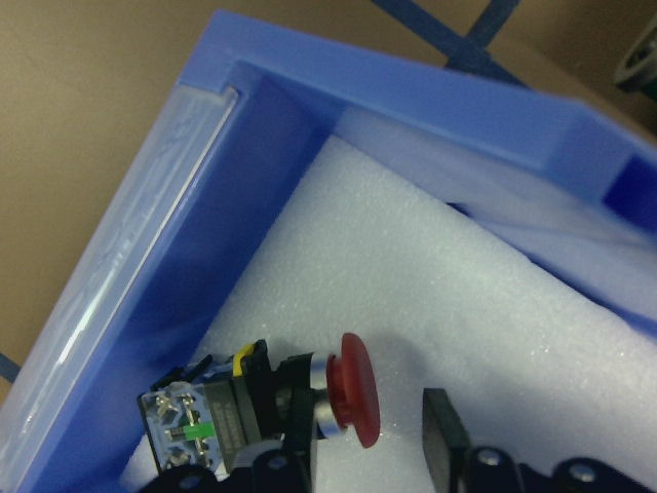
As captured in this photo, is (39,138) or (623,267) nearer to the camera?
(623,267)

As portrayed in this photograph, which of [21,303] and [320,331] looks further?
[21,303]

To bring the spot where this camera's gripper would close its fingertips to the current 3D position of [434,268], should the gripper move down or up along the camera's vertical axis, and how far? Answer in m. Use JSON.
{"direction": "up", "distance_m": 0.050}

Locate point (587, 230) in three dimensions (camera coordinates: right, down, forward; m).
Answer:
(0.046, -0.003, 0.086)

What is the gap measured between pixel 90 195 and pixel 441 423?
0.178 meters

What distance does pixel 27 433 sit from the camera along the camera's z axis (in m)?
0.163

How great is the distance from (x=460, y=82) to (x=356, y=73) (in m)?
0.027

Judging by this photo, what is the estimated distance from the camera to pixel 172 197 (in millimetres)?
148

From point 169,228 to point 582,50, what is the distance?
0.591 feet

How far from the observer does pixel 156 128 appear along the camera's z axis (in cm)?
16.2

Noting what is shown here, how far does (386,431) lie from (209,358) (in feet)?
0.247

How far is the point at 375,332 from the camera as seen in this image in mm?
185

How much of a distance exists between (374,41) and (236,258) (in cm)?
10.9

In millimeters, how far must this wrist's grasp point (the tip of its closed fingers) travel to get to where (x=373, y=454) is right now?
37

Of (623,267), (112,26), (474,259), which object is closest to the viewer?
(623,267)

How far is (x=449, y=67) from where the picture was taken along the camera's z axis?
0.664 ft

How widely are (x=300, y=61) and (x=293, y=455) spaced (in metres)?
0.097

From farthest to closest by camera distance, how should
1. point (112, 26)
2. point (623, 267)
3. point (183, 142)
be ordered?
point (112, 26) > point (183, 142) > point (623, 267)

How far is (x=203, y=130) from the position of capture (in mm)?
146

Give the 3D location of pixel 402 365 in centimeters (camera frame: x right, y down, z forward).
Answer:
(2.8, 4.5, 18.5)

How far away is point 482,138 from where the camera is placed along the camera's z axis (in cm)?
7.8

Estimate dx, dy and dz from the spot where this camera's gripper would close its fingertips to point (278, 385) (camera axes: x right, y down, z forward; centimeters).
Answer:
(-3.0, -1.1, 0.0)

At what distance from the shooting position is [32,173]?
215 mm

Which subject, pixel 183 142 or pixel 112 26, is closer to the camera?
pixel 183 142

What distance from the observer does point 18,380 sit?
175mm

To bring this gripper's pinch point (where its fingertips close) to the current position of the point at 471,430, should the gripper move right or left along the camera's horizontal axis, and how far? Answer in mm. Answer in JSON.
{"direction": "right", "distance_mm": 43}

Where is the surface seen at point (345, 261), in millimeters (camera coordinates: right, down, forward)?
(5, 5, 184)
